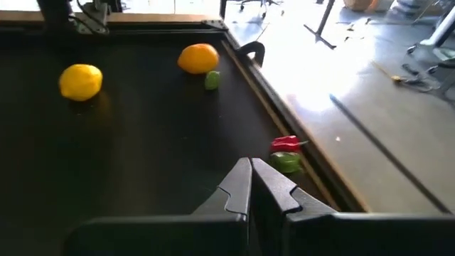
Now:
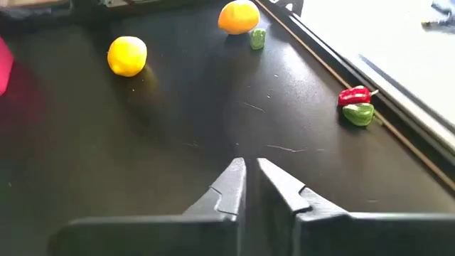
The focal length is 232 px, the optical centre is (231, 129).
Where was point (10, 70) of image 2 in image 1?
out of view
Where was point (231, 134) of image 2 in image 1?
[161, 167]
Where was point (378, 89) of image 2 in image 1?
[308, 140]
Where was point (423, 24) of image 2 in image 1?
[394, 80]
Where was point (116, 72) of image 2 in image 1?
[66, 95]
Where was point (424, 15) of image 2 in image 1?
[395, 72]
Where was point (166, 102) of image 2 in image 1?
[108, 129]
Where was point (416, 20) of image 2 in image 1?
[386, 77]
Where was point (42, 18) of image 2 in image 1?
[12, 35]
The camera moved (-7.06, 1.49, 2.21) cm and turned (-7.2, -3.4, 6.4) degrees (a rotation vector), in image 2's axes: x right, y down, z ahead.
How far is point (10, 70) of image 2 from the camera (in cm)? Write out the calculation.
In image 1: out of view, so can't triangulate
Estimated depth ≈ 35.8 cm
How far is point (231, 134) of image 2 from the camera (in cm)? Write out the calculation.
In image 1: (161, 167)
Lens distortion: small
Corrected for the turn = (161, 167) rotated by (7.2, 3.4, -6.4) degrees = (180, 144)
Shift in x = 180 - 231 = -51 px
Pixels from centre = 180 - 231 = -51 px
Depth = (focal length · move right - pixels from centre · move ahead) / shift = (232 · (-7.06) - (-51) · 2.21) / (-51) = (-1637.92 - (-112.71)) / (-51) = -1525.21 / (-51) = 29.9 cm
